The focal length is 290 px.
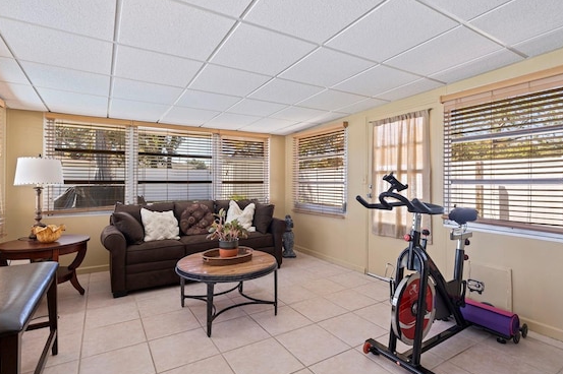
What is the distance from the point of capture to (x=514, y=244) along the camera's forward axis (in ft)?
8.99

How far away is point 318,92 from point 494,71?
5.53 ft

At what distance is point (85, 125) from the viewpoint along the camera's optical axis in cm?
413

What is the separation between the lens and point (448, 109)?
322cm

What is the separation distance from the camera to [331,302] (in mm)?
3195

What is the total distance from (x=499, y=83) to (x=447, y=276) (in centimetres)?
202

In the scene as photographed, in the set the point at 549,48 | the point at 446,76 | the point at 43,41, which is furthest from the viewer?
the point at 446,76

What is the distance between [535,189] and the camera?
8.63 ft

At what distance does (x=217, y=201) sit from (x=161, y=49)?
9.65 ft

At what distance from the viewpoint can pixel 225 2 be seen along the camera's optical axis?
1.69 m

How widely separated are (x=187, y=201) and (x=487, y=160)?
3.87 m

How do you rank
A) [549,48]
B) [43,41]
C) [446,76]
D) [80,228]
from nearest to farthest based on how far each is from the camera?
[43,41], [549,48], [446,76], [80,228]

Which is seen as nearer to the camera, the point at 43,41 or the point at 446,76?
the point at 43,41

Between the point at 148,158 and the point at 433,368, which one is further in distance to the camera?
the point at 148,158

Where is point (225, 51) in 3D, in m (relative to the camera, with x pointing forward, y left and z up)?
(2.27, 0.45, 1.09)

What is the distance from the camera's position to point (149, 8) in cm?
170

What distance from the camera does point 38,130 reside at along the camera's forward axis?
383 cm

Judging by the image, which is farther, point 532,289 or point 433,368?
point 532,289

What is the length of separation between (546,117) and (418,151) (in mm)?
1152

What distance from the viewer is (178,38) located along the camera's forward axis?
6.73ft

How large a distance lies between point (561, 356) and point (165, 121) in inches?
200

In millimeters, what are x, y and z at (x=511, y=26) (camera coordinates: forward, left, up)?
(2066, -1591, 1116)

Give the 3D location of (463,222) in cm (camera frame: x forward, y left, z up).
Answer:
(261, -158, -30)
